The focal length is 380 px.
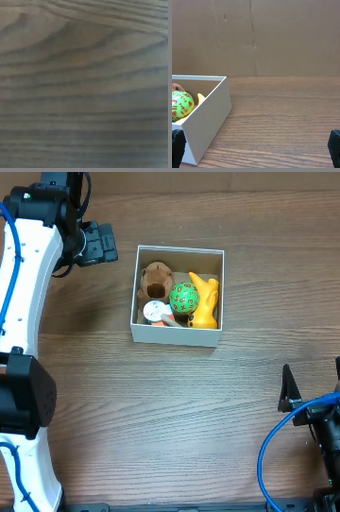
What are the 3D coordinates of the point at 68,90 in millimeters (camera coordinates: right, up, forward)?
(-9, -4, 266)

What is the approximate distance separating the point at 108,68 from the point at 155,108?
42mm

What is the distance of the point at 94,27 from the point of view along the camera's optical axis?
0.255 metres

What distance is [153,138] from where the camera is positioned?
0.849 ft

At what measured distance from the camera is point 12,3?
0.264m

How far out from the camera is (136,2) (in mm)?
247

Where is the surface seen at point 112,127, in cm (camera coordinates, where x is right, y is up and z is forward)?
(2.0, -3.0, 26.3)

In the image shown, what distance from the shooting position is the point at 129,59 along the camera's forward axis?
0.253 metres

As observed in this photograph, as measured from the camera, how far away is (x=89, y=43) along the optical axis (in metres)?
0.258

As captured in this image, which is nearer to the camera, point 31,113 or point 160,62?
point 160,62

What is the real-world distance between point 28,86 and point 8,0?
0.188 feet

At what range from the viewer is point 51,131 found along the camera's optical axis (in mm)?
273

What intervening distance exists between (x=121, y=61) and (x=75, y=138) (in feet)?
0.204

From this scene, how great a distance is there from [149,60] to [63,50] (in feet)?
0.185

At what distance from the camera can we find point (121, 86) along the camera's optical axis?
258 mm

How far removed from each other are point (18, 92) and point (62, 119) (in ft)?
0.110

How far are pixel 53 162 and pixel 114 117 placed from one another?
5.3 centimetres

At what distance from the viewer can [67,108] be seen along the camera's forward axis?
0.268 m

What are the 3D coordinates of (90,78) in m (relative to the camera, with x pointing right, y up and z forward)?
(0.005, 0.004, 0.261)
